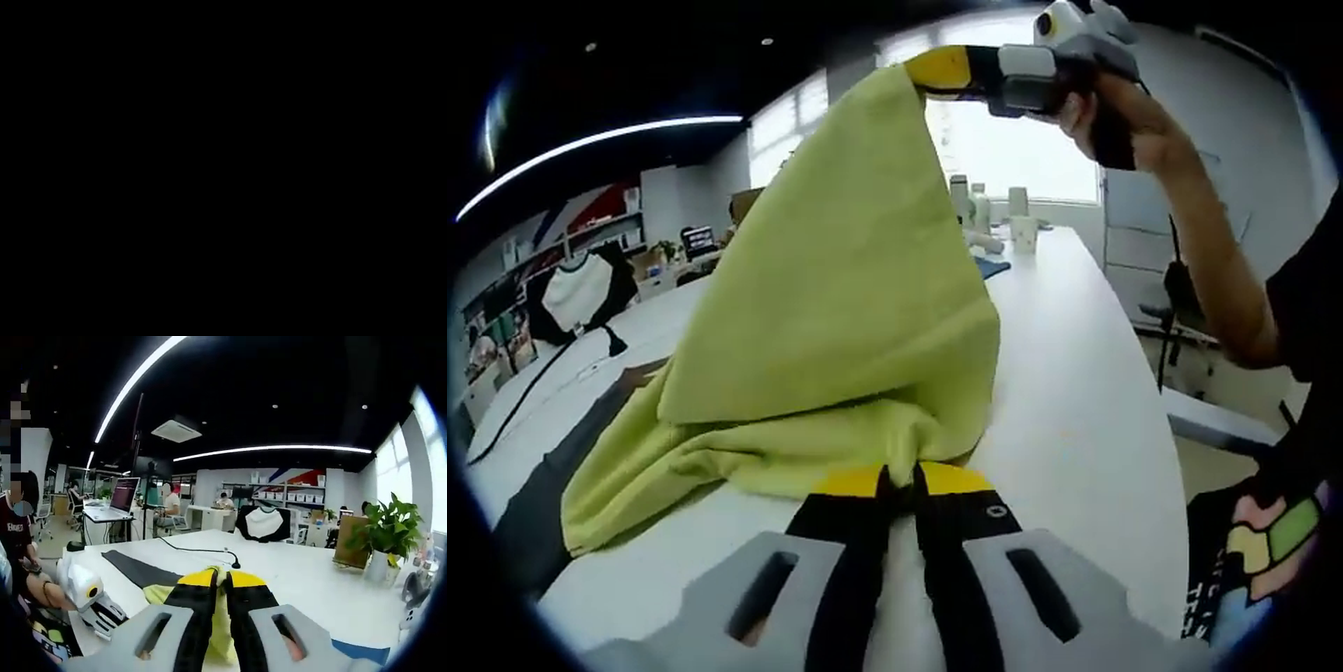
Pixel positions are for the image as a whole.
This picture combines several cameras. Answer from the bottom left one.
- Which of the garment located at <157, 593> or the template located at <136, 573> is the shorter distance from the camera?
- The garment
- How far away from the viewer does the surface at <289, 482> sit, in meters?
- Approximately 4.853m
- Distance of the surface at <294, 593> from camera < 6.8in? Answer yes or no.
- No
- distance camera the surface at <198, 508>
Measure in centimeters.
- Approximately 382.4cm
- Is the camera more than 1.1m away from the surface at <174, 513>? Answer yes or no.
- Yes
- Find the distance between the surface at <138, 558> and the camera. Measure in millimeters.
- Approximately 510mm
